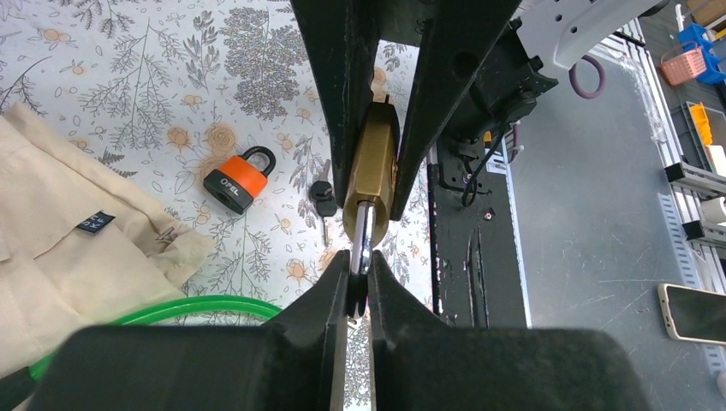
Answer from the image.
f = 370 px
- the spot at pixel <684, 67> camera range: 259.2 cm
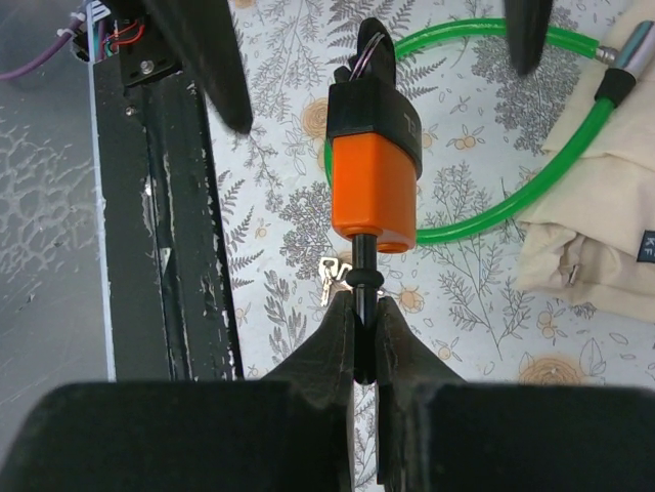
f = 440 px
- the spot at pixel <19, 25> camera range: 57.8 cm
